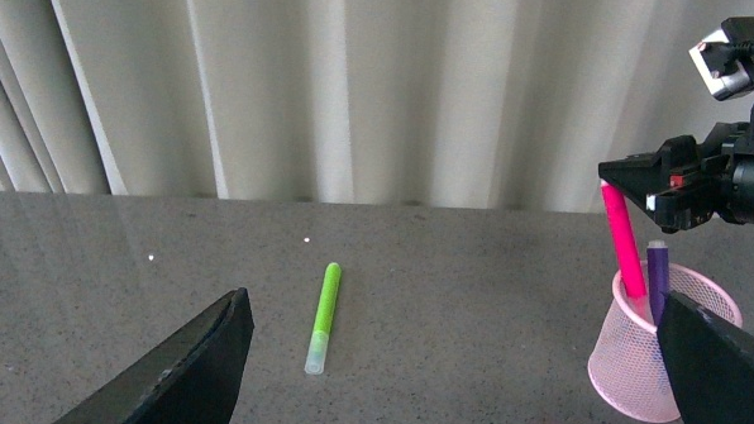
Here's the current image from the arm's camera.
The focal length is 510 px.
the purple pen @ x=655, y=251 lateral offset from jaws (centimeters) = 19.1 right
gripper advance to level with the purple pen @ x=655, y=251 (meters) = 0.249
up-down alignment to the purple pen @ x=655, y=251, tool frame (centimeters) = 16.2 down
